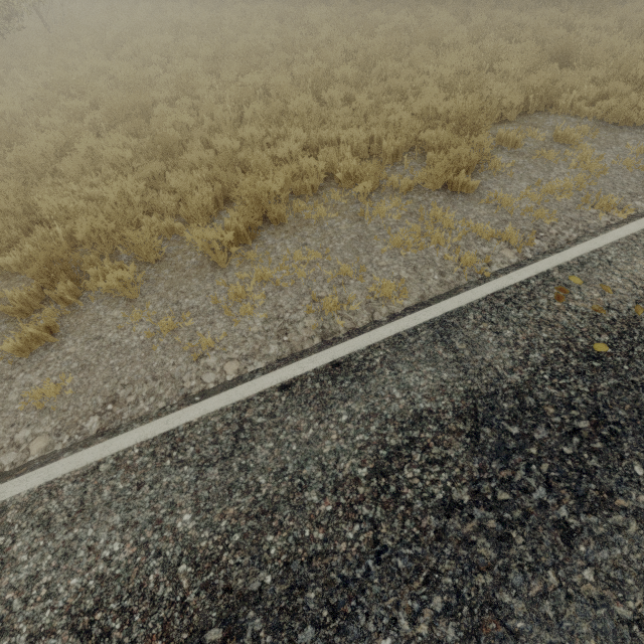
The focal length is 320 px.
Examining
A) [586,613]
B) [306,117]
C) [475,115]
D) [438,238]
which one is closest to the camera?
[586,613]

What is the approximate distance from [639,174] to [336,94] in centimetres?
618

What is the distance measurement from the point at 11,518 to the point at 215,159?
5945 mm

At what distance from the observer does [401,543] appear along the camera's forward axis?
2.39m

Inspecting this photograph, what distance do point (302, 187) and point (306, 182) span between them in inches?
6.7

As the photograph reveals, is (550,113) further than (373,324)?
Yes

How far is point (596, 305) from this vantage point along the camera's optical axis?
3.62 m

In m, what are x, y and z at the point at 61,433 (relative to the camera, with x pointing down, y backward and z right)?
(1.14, -3.29, -2.66)

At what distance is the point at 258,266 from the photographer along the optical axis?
4.43 meters

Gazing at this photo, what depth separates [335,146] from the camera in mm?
6492

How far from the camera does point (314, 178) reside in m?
5.64

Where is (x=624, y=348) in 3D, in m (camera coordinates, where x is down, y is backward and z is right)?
(0.27, -3.28, 3.08)

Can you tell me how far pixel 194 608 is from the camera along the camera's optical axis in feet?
7.38

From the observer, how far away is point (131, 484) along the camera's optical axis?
280cm

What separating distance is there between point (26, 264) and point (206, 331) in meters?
3.30

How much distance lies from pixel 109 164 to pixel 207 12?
11.3 meters

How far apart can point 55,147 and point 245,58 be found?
19.8 ft

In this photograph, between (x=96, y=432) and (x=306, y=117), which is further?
(x=306, y=117)

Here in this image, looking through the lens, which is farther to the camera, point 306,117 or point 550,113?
point 550,113

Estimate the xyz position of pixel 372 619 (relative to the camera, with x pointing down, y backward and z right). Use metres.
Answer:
(1.98, -2.15, 0.34)

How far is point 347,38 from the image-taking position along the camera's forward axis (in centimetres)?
946

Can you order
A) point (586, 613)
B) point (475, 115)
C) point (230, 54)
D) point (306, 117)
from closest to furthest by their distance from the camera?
1. point (586, 613)
2. point (475, 115)
3. point (306, 117)
4. point (230, 54)

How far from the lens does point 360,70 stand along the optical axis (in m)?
8.70
